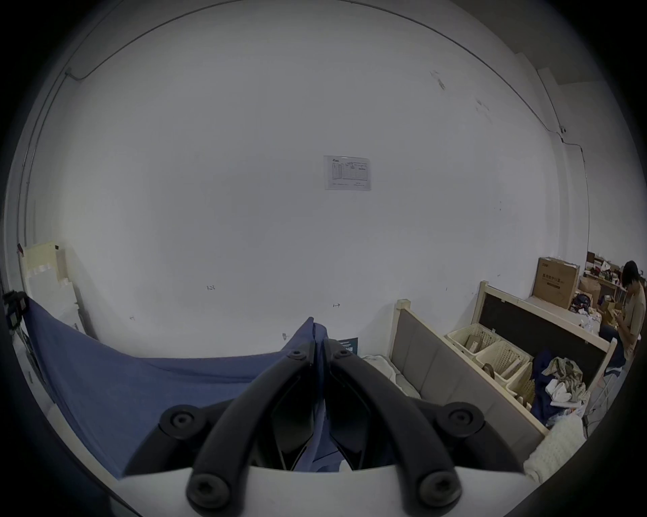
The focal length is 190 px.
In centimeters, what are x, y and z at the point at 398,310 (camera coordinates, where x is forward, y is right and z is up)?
(94.1, 39.2, -27.4)

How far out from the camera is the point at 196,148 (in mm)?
667

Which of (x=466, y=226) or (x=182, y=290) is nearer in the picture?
(x=182, y=290)

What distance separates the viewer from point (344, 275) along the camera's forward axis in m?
0.92

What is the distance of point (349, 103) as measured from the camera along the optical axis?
0.74 meters

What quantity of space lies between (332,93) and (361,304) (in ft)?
3.61

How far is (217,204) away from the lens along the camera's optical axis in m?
0.75

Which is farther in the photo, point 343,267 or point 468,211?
point 468,211

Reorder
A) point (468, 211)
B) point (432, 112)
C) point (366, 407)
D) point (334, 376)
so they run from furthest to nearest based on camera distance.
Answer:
1. point (468, 211)
2. point (432, 112)
3. point (334, 376)
4. point (366, 407)

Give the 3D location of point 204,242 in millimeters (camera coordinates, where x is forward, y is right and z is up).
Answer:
(766, -547, 74)

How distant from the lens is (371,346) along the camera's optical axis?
103.1 cm

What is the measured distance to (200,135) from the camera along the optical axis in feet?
2.15

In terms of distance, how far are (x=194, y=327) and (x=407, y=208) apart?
1.28 metres

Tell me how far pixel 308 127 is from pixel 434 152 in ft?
2.34

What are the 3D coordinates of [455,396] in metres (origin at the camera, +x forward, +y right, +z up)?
(0.433, 0.445, -0.464)

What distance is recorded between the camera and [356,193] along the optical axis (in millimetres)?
848

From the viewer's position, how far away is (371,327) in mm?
1004

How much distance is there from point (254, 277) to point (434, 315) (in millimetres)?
1109

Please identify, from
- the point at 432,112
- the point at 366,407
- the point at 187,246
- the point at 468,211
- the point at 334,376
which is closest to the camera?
the point at 366,407

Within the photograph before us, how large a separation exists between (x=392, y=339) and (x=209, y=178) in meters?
1.24

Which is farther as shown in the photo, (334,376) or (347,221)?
(347,221)

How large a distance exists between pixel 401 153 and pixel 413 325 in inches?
33.35

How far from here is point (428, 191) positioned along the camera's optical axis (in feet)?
2.98
